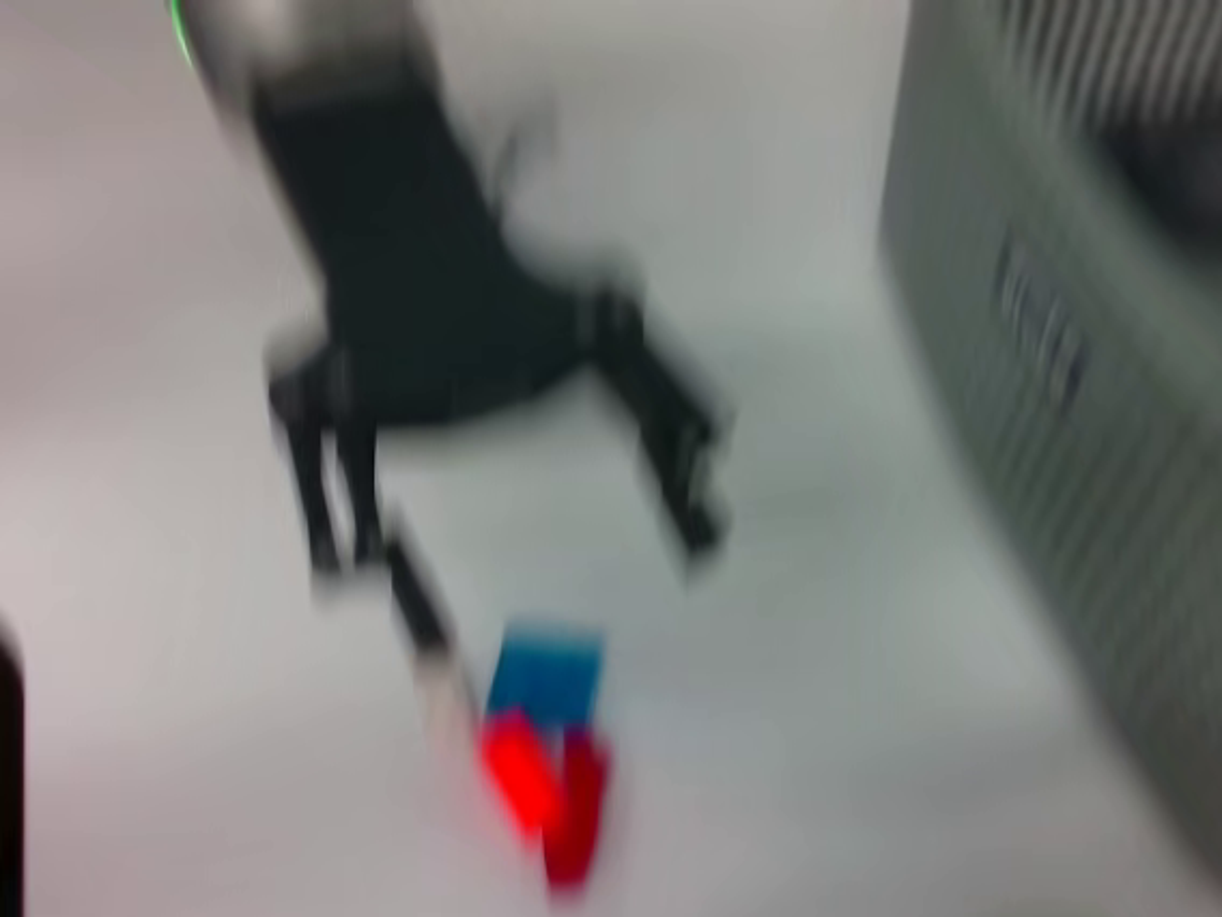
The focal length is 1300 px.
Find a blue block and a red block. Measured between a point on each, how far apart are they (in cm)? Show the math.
Blue block: pixel (547, 676), depth ~ 43.9 cm
Red block: pixel (571, 844), depth ~ 40.1 cm
Difference across the image ~ 4.8 cm
Depth difference = 43.9 - 40.1 = 3.8 cm
Total distance = sqrt(difference across the image**2 + depth difference**2) = sqrt(4.8**2 + 3.8**2) = 6.1 cm
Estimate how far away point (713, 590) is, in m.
0.460
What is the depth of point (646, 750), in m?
0.422
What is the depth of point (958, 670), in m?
0.441
